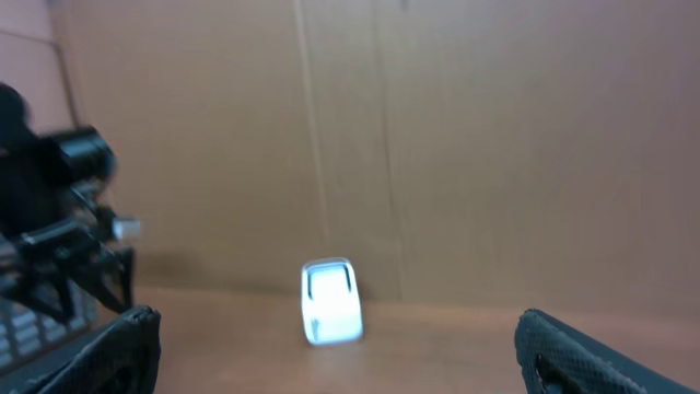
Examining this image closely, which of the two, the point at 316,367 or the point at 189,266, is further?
the point at 189,266

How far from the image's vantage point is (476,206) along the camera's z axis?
58.4 centimetres

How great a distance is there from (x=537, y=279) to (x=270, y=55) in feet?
2.004

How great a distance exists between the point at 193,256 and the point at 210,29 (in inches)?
19.79

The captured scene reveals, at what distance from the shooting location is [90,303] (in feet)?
2.067

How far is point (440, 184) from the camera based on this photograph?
59.9cm

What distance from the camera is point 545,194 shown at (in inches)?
21.40

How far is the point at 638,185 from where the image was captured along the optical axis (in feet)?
1.636

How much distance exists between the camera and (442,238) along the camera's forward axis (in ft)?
2.015

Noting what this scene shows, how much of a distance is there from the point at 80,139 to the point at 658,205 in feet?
2.526

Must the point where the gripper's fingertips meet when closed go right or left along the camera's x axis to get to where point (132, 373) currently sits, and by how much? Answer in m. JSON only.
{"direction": "left", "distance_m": 0.051}

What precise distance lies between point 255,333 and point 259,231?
214mm

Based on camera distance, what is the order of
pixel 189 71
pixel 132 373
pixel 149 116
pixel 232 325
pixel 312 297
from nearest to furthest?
pixel 132 373 < pixel 312 297 < pixel 232 325 < pixel 189 71 < pixel 149 116

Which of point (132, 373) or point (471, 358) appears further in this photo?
point (471, 358)

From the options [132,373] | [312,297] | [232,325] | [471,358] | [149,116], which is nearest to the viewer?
[132,373]

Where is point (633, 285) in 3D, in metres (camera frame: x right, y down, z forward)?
(0.427, 0.133, 0.523)

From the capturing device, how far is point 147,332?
0.089 m

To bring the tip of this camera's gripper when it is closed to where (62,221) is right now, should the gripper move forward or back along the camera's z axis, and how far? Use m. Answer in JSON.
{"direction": "forward", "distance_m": 0.297}

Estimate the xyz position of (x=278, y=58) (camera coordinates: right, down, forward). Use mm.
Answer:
(-128, -256, 661)

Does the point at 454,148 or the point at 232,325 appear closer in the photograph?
the point at 454,148

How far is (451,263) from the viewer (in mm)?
617

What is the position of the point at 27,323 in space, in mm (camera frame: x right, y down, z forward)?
(-487, 195, 537)

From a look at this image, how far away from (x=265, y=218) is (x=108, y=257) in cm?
35.9

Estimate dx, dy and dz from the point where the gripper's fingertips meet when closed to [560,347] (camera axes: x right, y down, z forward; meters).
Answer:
(0.046, -0.002, -0.019)

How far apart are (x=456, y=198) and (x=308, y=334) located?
323 millimetres

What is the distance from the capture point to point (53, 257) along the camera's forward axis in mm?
373

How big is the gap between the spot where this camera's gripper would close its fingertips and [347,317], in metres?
0.474
